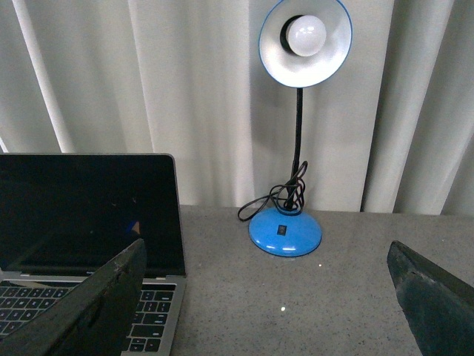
The approach depth from the fingertips to the blue desk lamp at (x=296, y=133) is about 0.403 m.
From the hand's current position, the blue desk lamp at (x=296, y=133) is to the right.
